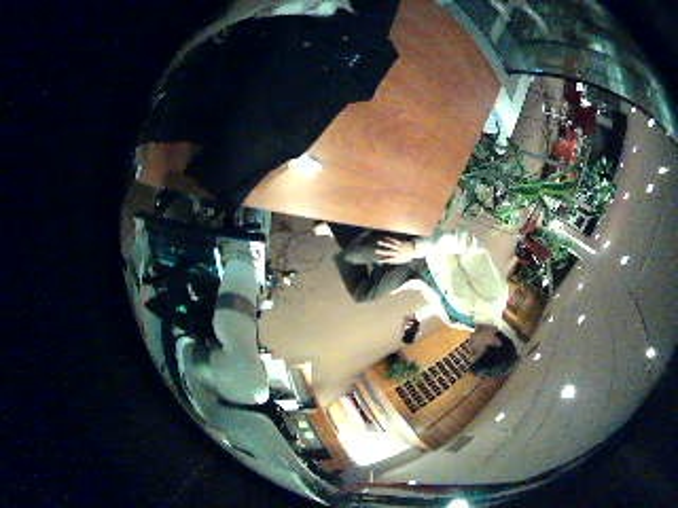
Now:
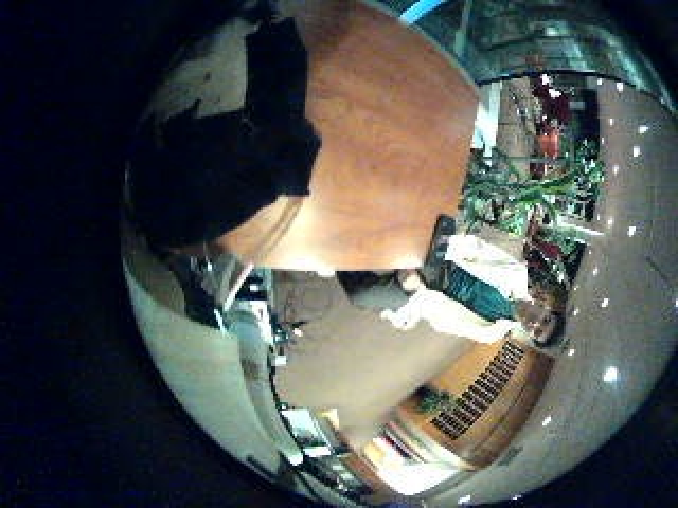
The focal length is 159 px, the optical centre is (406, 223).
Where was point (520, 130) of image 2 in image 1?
[542, 127]
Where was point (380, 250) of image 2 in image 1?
[376, 211]
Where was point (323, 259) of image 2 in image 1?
[322, 209]
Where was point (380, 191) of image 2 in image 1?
[384, 156]
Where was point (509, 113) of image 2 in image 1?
[534, 108]
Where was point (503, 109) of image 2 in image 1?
[528, 102]
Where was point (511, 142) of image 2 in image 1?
[529, 137]
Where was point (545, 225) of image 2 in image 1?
[542, 227]
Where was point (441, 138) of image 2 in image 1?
[453, 117]
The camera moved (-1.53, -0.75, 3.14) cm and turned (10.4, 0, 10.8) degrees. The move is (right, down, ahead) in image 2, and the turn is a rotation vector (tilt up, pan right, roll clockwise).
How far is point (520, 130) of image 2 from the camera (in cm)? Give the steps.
Match in image 1: (542, 127)
Lens distortion: too large to triangulate
Depth ≈ 261.7 cm
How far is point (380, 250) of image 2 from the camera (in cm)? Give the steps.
Match in image 1: (376, 211)
Lens distortion: small
Without the rotation = (376, 211) rotated by (-10.4, 0, -10.8) degrees = (377, 246)
Shift in y = 246 - 250 = -4 px, too small to triangulate
Depth ≈ 34.3 cm
